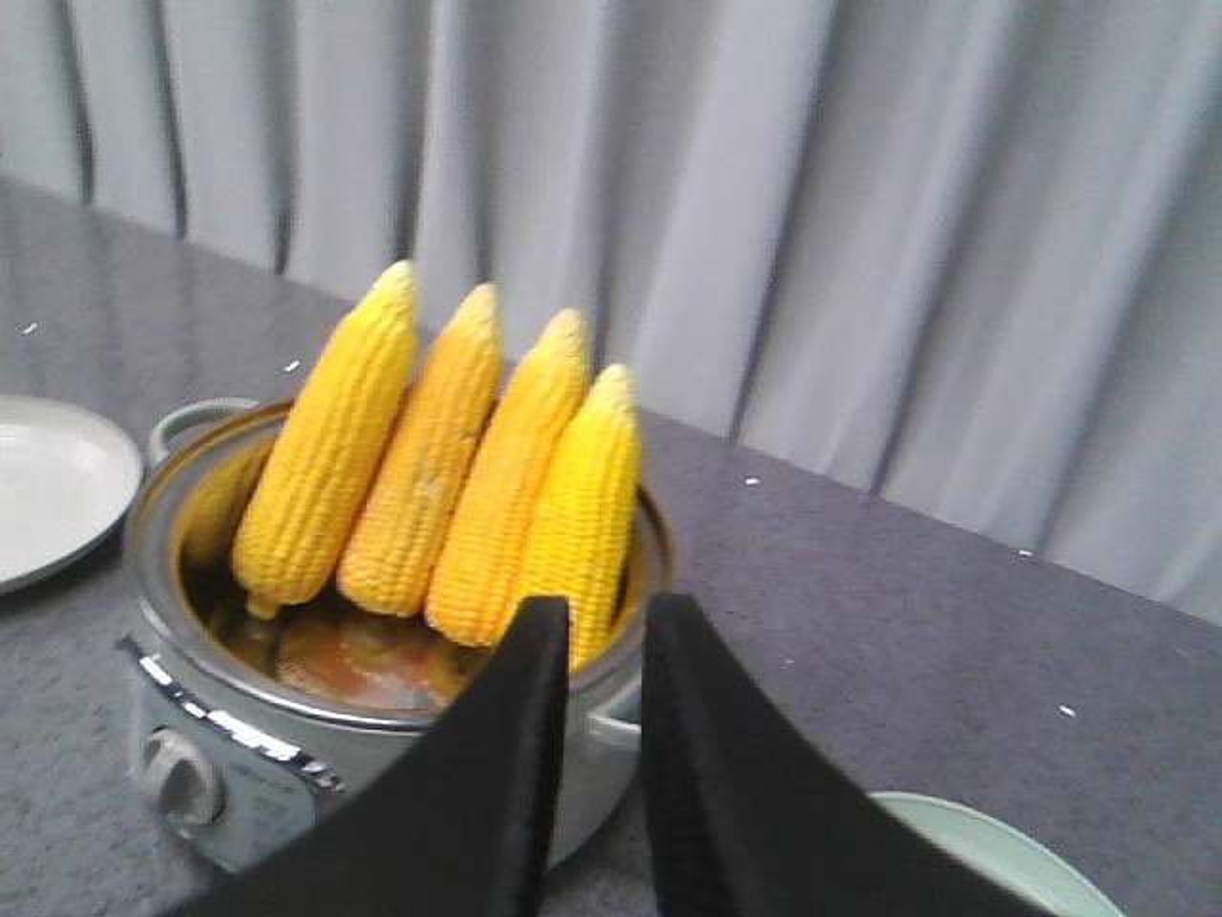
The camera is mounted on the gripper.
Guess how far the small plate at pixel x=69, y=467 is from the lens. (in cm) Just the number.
60.3
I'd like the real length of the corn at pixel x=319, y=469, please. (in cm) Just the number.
18.2
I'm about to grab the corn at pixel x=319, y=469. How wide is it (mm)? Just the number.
47
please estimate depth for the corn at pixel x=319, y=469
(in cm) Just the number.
44.6
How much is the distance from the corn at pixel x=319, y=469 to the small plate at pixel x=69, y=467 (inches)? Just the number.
10.1
